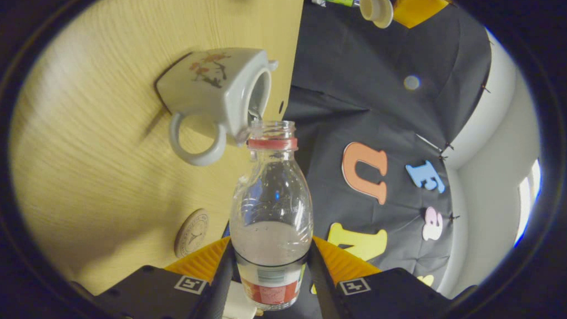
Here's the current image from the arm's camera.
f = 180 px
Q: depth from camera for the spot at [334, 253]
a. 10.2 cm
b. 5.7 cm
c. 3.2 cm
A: a
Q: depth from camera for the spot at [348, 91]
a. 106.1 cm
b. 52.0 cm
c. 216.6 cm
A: a
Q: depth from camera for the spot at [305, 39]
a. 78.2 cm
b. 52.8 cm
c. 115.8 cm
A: a
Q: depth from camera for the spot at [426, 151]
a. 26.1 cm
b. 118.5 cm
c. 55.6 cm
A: b
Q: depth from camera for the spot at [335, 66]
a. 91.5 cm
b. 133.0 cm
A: a
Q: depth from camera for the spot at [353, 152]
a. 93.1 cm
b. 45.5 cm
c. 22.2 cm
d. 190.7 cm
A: a
